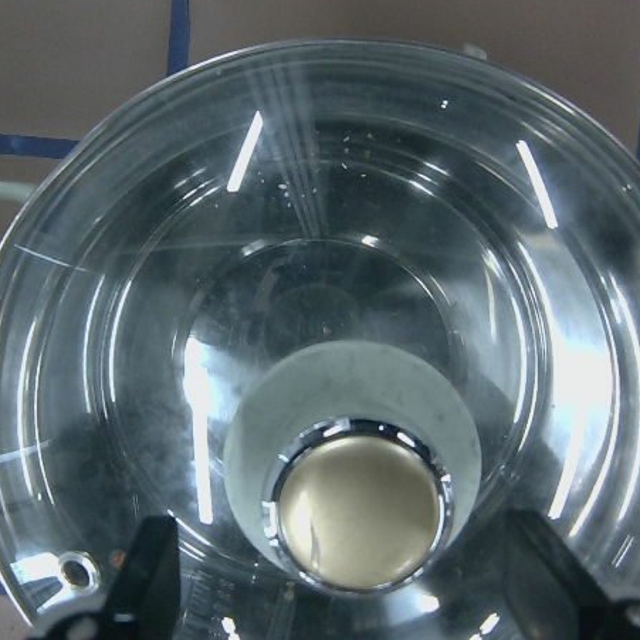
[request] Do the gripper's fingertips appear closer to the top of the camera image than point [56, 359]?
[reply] no
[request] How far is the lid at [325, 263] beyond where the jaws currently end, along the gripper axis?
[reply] 10.9 centimetres
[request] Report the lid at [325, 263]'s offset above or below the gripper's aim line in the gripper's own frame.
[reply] 6.3 centimetres up
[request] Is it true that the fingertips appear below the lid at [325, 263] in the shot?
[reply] yes
